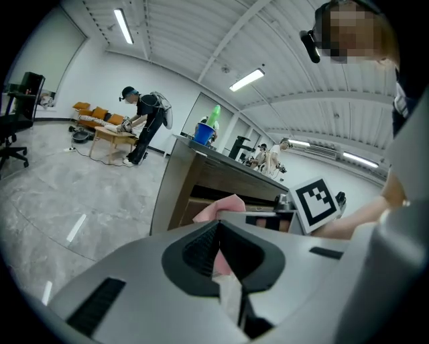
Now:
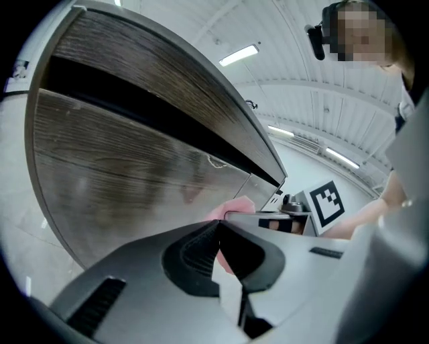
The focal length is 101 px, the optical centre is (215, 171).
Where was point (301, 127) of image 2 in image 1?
[315, 136]
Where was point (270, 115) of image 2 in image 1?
[284, 128]
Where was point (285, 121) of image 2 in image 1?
[299, 133]
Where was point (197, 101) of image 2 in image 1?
[256, 191]
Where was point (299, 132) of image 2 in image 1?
[314, 141]
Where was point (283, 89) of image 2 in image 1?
[292, 103]
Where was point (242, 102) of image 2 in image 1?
[272, 181]
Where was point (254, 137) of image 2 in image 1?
[277, 191]
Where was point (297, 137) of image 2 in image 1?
[314, 146]
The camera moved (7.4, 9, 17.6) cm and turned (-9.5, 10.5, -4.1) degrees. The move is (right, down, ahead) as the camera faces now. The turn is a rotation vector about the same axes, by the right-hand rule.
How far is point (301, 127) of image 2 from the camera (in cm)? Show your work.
Match in image 1: (315, 136)
Lens distortion: too large to triangulate
Depth by eye: about 264.2 cm
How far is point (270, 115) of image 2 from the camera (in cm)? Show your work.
Match in image 1: (284, 128)
Lens distortion: too large to triangulate
Depth by eye: about 351.7 cm
